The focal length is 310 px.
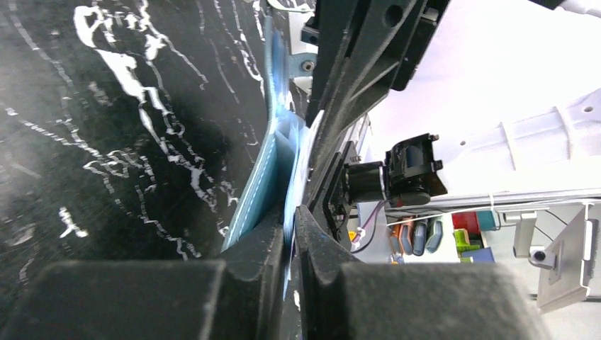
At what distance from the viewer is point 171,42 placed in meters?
0.20

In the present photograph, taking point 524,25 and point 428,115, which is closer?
point 524,25

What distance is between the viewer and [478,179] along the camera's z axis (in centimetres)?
39.6

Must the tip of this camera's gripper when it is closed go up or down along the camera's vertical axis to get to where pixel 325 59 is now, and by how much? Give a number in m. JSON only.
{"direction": "up", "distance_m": 0.074}

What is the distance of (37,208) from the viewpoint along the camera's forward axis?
12.2cm

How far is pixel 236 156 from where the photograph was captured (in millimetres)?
249

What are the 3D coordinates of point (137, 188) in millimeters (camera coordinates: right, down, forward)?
(-85, 8, 165)

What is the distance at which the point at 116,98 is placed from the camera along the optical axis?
0.524ft

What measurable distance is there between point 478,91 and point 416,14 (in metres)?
0.57

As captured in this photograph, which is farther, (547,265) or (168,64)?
(547,265)

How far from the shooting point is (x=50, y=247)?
125 millimetres

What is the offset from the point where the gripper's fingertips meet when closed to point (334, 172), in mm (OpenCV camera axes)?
(62, -18, 320)

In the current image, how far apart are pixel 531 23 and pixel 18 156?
2.361 feet

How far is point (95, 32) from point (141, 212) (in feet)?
0.31

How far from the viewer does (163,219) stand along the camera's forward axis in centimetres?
17.7

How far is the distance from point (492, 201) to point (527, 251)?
24.2cm

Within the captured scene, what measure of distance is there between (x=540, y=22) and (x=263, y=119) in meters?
0.56

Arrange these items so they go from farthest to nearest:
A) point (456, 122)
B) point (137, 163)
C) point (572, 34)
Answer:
point (456, 122), point (572, 34), point (137, 163)

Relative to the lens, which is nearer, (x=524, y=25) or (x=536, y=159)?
(x=536, y=159)

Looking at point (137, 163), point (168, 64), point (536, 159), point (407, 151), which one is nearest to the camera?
point (137, 163)

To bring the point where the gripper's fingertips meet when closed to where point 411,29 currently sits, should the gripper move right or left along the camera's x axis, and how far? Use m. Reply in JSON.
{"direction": "right", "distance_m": 0.064}

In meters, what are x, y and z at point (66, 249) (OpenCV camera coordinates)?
(-0.098, 0.033, 0.129)

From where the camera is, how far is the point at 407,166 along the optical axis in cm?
42.4

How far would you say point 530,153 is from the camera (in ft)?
1.17

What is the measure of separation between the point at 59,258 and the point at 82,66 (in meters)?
0.09

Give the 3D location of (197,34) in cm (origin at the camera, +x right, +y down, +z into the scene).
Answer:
(-7.2, -10.2, 22.4)

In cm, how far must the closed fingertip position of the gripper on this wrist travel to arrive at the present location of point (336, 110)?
5.4
